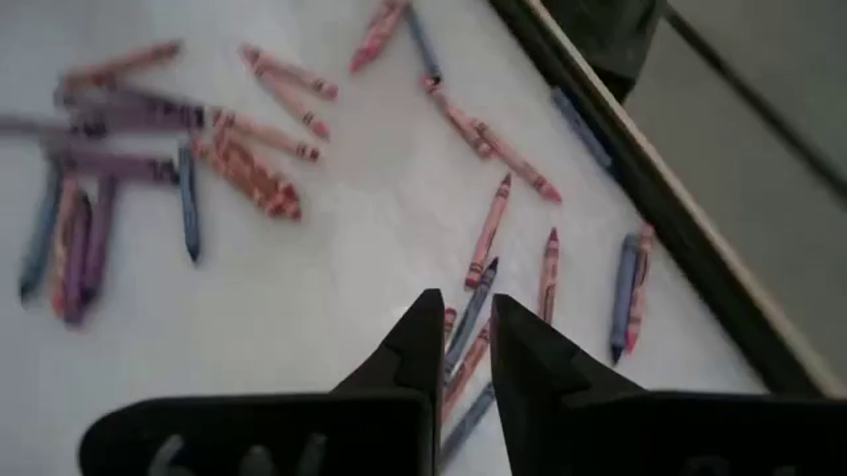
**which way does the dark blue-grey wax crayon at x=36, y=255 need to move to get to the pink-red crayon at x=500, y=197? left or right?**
right

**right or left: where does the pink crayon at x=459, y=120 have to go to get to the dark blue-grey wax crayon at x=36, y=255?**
left

